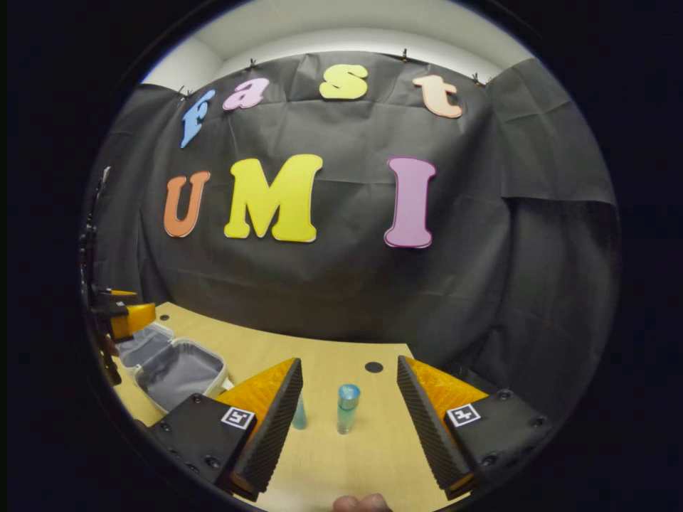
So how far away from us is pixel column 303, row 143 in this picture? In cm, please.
73.7 centimeters

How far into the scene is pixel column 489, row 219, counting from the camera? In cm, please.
74.0 centimeters

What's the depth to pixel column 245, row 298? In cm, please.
80.4 centimeters

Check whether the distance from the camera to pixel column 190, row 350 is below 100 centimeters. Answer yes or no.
yes

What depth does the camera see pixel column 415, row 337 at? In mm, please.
786 millimeters

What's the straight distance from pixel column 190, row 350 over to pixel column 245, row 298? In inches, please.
13.4 inches

